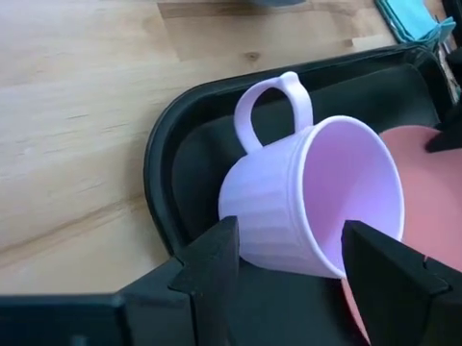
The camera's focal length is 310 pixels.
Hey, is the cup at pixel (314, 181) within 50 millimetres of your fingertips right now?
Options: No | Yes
No

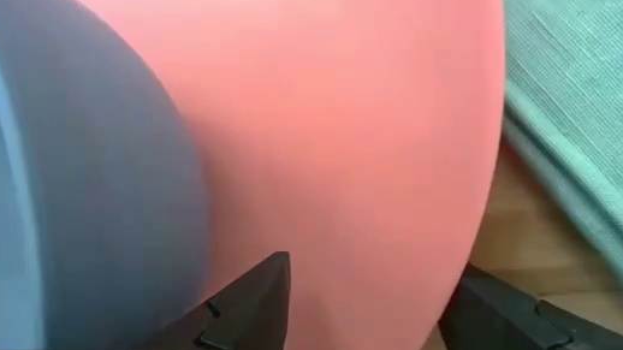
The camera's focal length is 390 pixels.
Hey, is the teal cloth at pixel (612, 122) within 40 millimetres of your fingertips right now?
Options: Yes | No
No

